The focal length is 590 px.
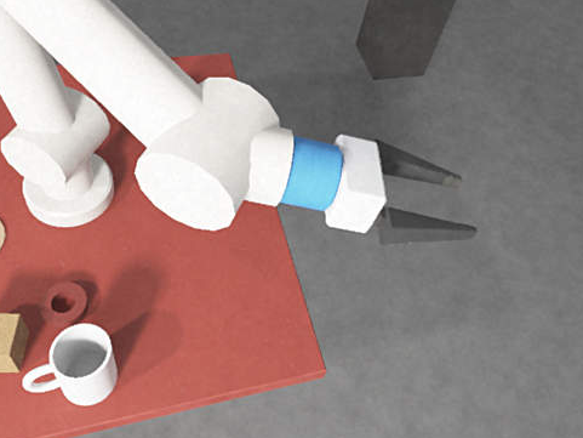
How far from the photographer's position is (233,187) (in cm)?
51.1

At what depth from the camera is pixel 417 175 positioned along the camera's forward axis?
0.634 meters

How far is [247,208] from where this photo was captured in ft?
3.191

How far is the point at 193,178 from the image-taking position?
1.665ft

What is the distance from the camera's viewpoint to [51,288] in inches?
32.68

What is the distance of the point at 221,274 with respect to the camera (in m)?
0.900

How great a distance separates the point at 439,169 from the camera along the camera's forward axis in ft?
2.087

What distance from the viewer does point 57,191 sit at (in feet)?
2.857

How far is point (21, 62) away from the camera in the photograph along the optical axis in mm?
689
